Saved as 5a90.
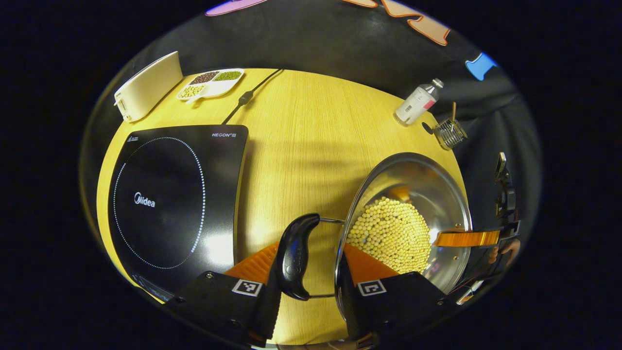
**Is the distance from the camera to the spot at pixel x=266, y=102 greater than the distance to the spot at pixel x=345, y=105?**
No.

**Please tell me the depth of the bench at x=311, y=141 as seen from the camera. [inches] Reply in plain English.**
Somewhere near 10.9 in.

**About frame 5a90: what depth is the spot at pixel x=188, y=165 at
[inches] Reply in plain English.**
I'd estimate 5.9 in.

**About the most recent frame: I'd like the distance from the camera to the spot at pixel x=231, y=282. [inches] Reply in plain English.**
Close to 2.4 in.

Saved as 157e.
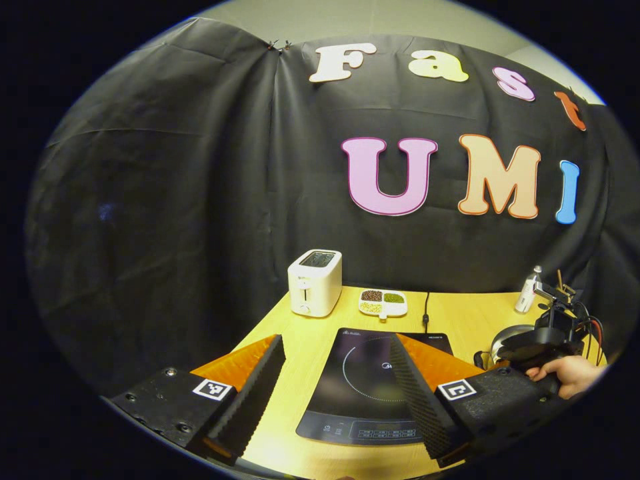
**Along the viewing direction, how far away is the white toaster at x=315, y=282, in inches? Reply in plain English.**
Looks like 22.1 in.

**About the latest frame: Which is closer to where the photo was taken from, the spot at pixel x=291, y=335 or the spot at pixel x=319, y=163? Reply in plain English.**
the spot at pixel x=291, y=335

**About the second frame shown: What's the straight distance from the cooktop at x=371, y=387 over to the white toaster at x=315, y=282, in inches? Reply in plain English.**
It's about 13.2 in.

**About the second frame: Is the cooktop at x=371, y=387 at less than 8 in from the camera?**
No.

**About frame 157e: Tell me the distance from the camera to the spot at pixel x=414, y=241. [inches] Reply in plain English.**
That's 27.7 in.

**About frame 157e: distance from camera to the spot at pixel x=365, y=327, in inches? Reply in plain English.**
21.1 in from the camera.

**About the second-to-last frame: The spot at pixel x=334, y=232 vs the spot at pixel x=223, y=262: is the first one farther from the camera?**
Yes.

